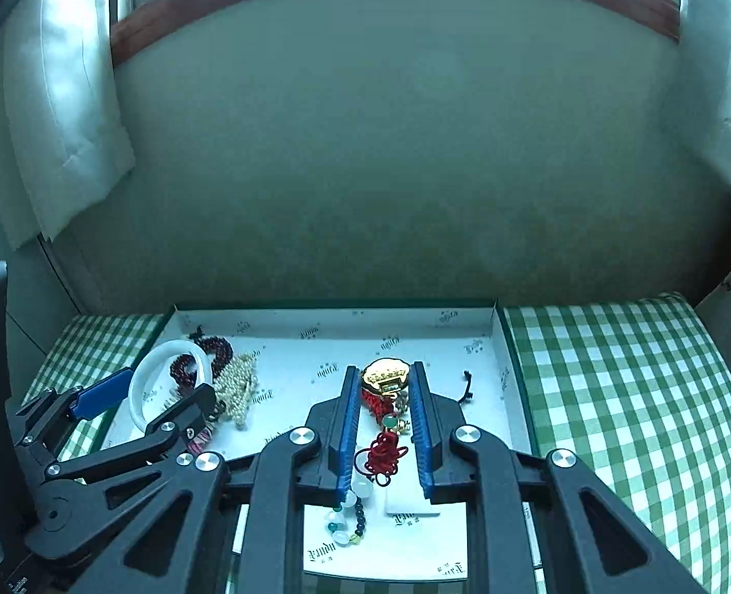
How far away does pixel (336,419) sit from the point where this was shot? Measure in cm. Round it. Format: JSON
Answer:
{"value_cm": 9}
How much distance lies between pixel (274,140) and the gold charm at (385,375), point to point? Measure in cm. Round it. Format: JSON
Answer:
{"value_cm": 34}
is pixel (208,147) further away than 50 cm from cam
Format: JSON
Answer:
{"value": false}
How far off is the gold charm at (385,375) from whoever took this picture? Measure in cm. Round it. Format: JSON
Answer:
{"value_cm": 13}
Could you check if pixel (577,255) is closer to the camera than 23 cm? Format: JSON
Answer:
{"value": false}
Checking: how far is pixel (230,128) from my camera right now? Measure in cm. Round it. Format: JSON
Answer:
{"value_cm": 34}
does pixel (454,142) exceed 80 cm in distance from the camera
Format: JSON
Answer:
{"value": false}
